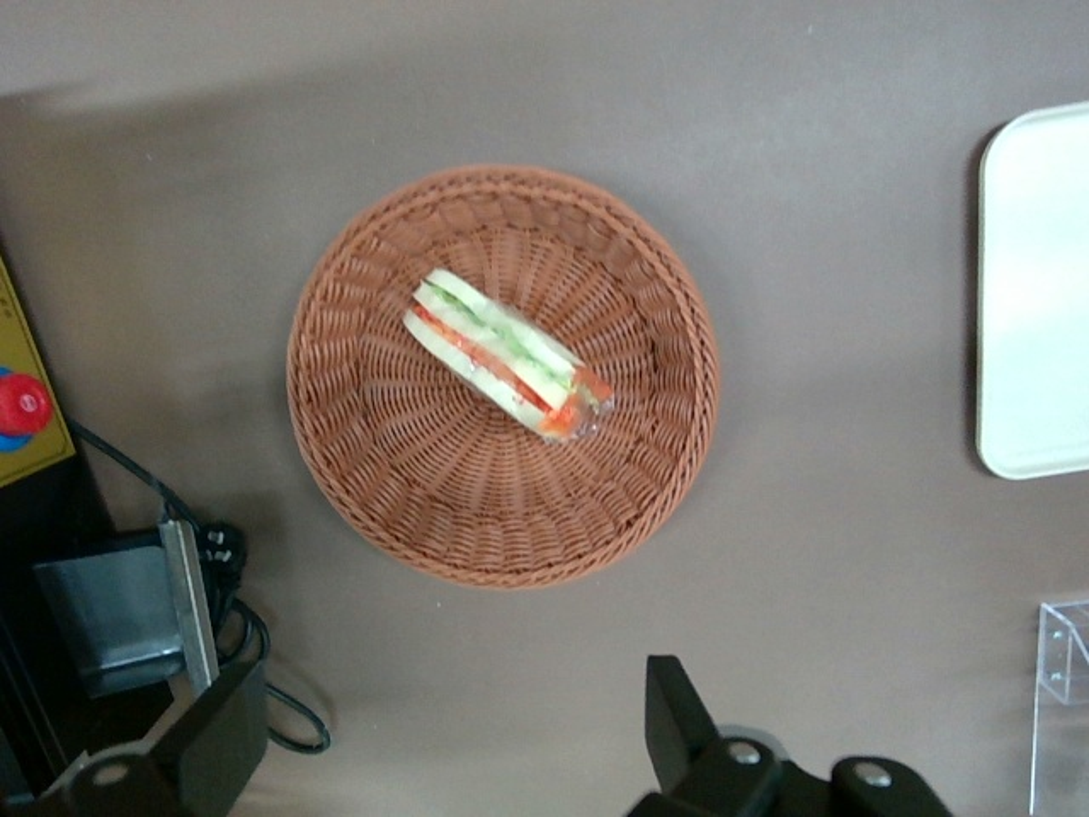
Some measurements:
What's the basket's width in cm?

29.1 cm

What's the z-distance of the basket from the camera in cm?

49.3 cm

